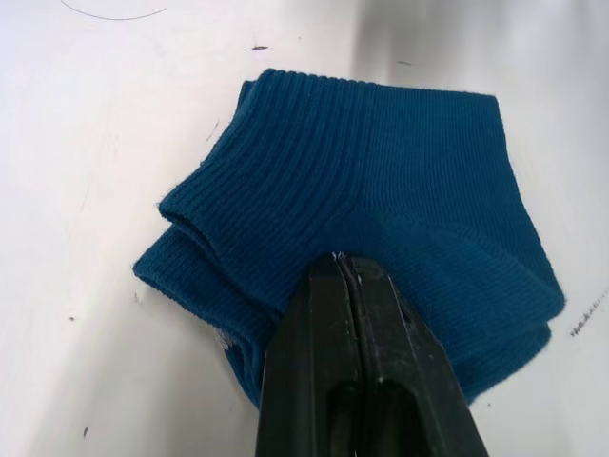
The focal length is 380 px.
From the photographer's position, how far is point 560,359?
0.321 ft

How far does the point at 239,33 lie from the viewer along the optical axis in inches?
6.38

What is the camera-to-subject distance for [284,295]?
8.8 cm

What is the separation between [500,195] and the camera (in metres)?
0.112

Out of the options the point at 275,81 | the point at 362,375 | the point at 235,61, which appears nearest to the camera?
the point at 362,375

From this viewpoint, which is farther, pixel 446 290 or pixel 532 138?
pixel 532 138

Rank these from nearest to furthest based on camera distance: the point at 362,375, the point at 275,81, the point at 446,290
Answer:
the point at 362,375, the point at 446,290, the point at 275,81

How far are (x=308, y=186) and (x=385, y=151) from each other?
0.028 meters

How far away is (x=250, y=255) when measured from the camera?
9.0cm

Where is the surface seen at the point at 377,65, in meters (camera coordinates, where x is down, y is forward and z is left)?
(-0.066, 0.154, -0.030)

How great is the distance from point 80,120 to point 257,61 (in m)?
0.071

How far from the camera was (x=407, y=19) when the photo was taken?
0.168 meters

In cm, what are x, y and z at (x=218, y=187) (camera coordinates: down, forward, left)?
(-1.0, 9.6, 2.2)

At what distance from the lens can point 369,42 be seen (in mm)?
160

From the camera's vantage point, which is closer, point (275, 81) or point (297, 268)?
point (297, 268)

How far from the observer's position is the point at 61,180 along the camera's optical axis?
0.414ft

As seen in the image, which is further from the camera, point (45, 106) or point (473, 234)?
point (45, 106)

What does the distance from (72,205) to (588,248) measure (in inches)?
6.42

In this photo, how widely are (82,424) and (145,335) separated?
2.4 cm

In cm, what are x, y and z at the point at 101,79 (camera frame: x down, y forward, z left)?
(-5.9, 14.9, 8.1)

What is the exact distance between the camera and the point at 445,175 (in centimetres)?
11.3

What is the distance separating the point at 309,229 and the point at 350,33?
0.108m

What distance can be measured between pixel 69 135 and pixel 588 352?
177 millimetres
